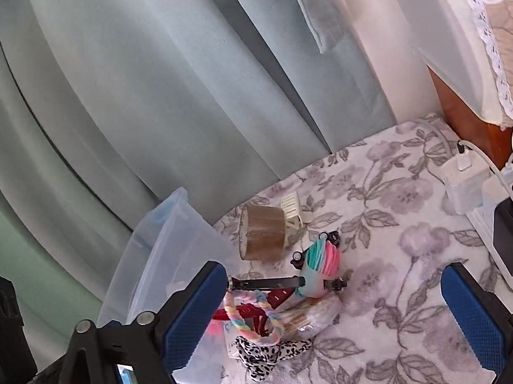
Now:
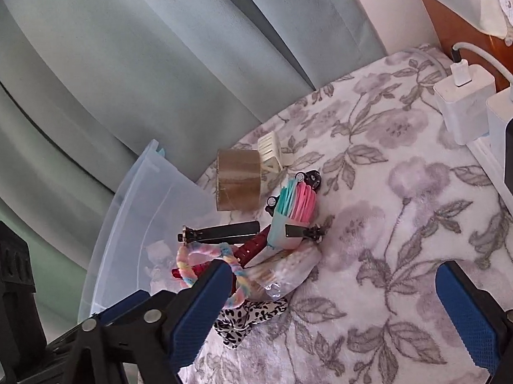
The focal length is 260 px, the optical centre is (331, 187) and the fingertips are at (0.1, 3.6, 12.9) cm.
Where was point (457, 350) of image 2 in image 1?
[457, 373]
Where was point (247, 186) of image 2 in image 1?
[272, 239]
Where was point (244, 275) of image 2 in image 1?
[278, 318]
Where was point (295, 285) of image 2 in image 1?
[323, 327]
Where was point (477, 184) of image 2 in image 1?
[472, 245]
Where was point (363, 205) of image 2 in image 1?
[378, 262]
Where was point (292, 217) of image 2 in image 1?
[322, 272]
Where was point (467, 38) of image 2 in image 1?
[469, 122]
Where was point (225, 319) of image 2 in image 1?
[259, 355]
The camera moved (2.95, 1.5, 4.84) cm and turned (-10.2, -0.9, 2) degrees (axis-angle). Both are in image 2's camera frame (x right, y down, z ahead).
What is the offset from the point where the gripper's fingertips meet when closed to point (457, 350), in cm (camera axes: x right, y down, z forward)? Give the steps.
Match in image 1: (457, 373)
Lens distortion: too large to triangulate
Depth by eye ≈ 13.5 cm
Right of the camera ≈ 8.6 cm
Down from the camera ≈ 11.2 cm
From the fingertips = (right, down, depth) − fingertips = (8.6, 11.2, 13.5) − (0.1, 3.6, 12.9) = (8.5, 7.6, 0.6) cm
Is that point where the fingertips would close? no
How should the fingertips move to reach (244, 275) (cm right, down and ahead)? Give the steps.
Match in image 1: (278, 318)
Lens distortion: significant, but it mostly cancels in the depth
With the camera's turn undone = (278, 318) rotated by (10.2, 0.9, -2) degrees = (289, 265)
Disparity in x = 289 − 244 = 45 px
Pixels from centre = 289 − 331 = -42 px
Depth = (focal length × move right − pixels from centre × move ahead) / disparity = (260 × 2.95 − (-42) × 4.84) / 45 = (767 − (-203.28)) / 45 = 970.28 / 45 = 21.6 cm
Right of the camera ≈ -7.8 cm
Down from the camera ≈ 8.0 cm
From the fingertips = (right, down, depth) − fingertips = (-7.8, 8.0, 21.6) − (0.1, 3.6, 12.9) = (-7.9, 4.4, 8.7) cm
Is that point where the fingertips would close? no
